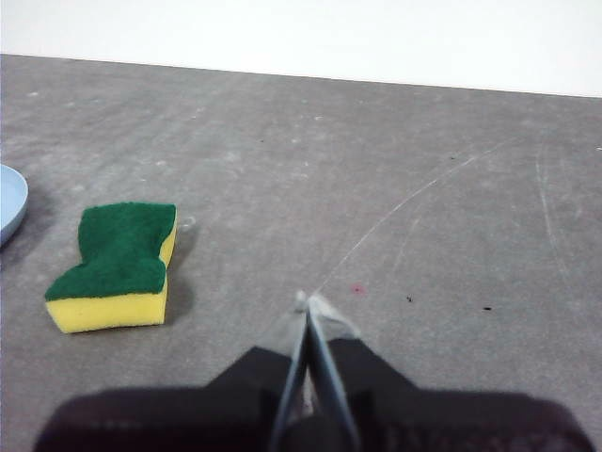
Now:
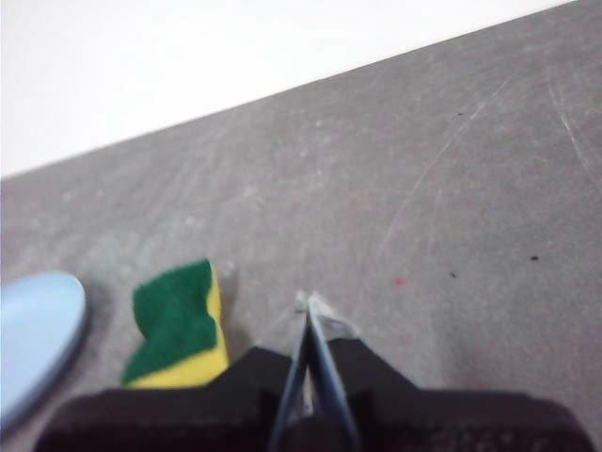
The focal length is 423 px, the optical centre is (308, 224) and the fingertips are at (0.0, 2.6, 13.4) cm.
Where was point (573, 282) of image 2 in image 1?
[516, 341]
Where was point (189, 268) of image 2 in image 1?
[153, 208]
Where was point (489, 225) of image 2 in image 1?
[454, 266]
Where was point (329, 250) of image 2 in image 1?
[297, 239]
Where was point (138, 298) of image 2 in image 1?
[88, 219]
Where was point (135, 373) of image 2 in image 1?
[64, 292]
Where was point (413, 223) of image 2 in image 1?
[384, 241]
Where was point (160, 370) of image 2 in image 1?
[93, 297]
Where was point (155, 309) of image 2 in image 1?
[103, 236]
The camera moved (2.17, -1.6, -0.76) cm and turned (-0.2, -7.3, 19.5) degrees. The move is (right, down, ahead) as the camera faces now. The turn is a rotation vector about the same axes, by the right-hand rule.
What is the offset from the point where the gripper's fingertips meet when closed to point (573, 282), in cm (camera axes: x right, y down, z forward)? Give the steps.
In image 1: (516, 341)
Lens distortion: small
With the camera's turn undone = (516, 341) rotated by (0.2, 7.3, -19.5) degrees = (617, 257)
Disparity in x = 617 - 573 = 44 px
Pixels from centre = 617 - 308 = 309 px
Depth = (focal length × move right - pixels from centre × move ahead) / disparity = (423 × 2.17 - 309 × (-0.76)) / 44 = (917.91 - (-234.84)) / 44 = 1152.75 / 44 = 26.2 cm
Right of the camera ≈ 16.3 cm
Down from the camera ≈ 3.6 cm
Offset = (right, down, depth) - fingertips = (16.3, 3.6, 26.2) - (0.0, 2.6, 13.4) = (16.3, 1.0, 12.8) cm
Would the fingertips close on that exact spot? no
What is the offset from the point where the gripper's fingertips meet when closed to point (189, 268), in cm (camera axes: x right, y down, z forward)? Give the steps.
In image 1: (153, 208)
Lens distortion: small
With the camera's turn undone = (153, 208) rotated by (0.2, 7.3, -19.5) degrees = (214, 249)
Disparity in x = 214 - 189 = 25 px
Pixels from centre = 214 - 308 = -94 px
Depth = (focal length × move right - pixels from centre × move ahead) / disparity = (423 × 2.17 - (-94) × (-0.76)) / 25 = (917.91 - 71.44) / 25 = 846.47 / 25 = 33.9 cm
Right of the camera = (x - centre x) × depth / focal length = (189 - 308) × 33.9 / 423 = -9.5 cm
Down from the camera = (y - centre y) × depth / focal length = (268 - 224) × 33.9 / 423 = 3.5 cm
Offset = (right, down, depth) - fingertips = (-9.5, 3.5, 33.9) - (0.0, 2.6, 13.4) = (-9.5, 0.9, 20.5) cm
Would the fingertips close on that exact spot? no
